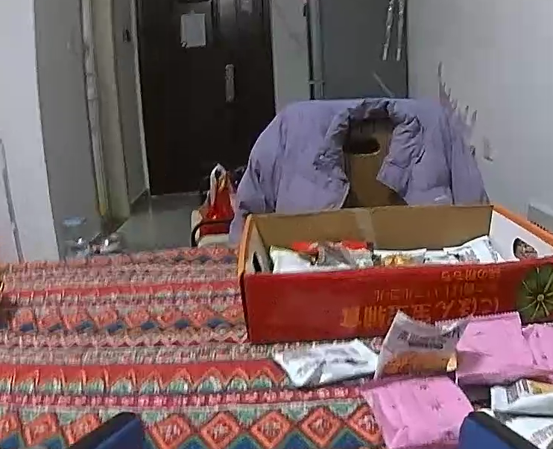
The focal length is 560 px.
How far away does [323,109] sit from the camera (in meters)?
1.404

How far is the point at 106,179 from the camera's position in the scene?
408.6 cm

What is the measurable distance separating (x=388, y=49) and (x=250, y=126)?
2022 millimetres

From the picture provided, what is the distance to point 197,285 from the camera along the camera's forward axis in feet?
2.180

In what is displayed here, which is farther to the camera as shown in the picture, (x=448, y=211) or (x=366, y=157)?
(x=366, y=157)

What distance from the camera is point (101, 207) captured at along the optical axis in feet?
12.759

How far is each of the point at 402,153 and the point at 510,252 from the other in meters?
0.741

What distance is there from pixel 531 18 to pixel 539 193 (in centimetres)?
55.7

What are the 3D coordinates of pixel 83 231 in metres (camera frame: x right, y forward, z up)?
(-1.139, 3.168, -0.028)

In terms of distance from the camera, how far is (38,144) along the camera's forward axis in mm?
2702

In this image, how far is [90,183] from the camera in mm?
3486

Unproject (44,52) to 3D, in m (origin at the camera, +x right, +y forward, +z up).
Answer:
(-1.238, 2.706, 0.939)

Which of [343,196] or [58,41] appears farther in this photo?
[58,41]

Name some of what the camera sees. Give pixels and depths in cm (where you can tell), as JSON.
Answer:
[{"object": "red cardboard box", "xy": [406, 301]}, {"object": "purple jacket", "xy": [304, 154], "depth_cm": 138.3}]

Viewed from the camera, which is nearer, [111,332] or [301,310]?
[301,310]

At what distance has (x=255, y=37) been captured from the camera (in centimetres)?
471.0

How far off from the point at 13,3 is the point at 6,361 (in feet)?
8.606

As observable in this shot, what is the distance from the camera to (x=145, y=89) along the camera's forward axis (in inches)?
188.32
